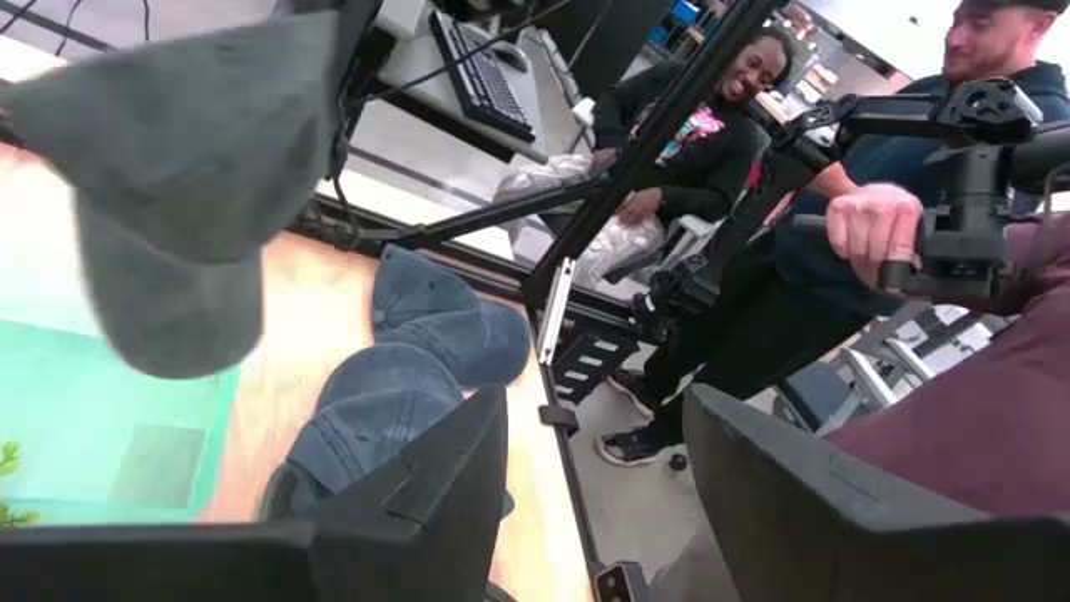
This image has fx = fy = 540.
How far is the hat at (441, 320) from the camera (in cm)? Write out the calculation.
Physical span ≈ 20.9 cm
Opposite edges: (375, 286), (525, 364)
Apparent span = √((525 - 375)² + (364 - 286)²) = 169 px
Depth = focal length · physical span / apparent span = 540 · 20.9 / 169 = 66.8 cm
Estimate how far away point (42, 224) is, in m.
0.487
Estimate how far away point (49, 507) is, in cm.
34.6
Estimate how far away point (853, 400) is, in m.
1.856
